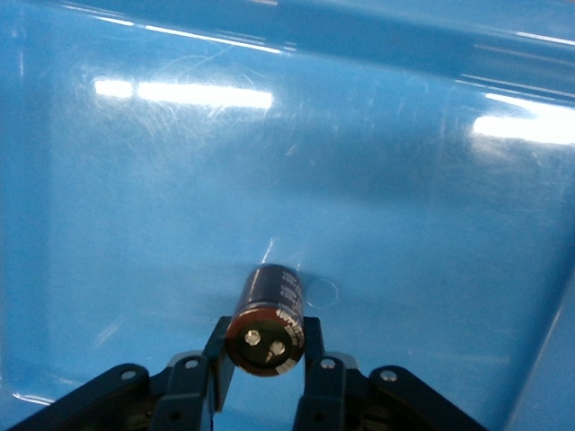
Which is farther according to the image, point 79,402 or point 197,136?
point 197,136

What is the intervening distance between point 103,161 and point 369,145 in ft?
0.413

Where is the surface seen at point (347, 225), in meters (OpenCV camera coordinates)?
(0.027, 0.003, 0.166)

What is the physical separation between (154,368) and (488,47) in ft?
0.740

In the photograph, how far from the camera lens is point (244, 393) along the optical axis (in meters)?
0.193

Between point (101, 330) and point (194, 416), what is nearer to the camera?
point (194, 416)

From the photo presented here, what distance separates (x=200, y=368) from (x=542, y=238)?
0.524ft

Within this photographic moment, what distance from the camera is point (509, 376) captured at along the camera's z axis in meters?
0.180

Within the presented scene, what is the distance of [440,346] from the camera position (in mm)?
178

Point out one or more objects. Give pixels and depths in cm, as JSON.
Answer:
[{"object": "capacitor", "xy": [267, 316], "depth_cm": 12.7}]

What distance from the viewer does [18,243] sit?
180mm

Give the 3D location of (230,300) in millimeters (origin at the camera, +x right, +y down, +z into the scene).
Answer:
(-31, 42, 180)

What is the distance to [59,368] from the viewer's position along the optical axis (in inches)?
7.79

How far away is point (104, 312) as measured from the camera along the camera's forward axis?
0.187 m

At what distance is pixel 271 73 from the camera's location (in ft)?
0.496

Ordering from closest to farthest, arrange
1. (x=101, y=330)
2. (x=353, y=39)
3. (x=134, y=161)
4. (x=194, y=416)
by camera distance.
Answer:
(x=194, y=416)
(x=353, y=39)
(x=134, y=161)
(x=101, y=330)

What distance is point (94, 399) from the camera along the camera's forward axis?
9.8cm

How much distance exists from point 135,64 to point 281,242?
10.5cm
